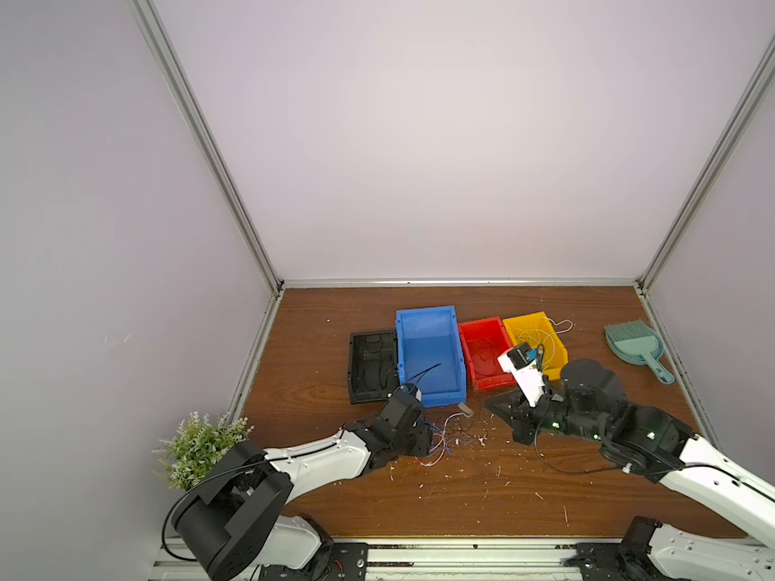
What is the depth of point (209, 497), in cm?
45.0
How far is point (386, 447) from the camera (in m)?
0.663
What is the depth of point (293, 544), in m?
0.586
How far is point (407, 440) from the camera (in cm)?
77.2
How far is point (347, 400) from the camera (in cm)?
95.0
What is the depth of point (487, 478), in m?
0.856
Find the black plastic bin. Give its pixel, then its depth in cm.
(374, 357), 106.7 cm
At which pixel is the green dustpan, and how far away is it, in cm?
(627, 340), 108.4 cm
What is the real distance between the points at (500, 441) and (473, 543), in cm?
22.0
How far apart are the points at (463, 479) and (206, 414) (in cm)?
54.4
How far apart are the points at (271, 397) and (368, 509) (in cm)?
38.9
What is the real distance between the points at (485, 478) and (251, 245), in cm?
89.4
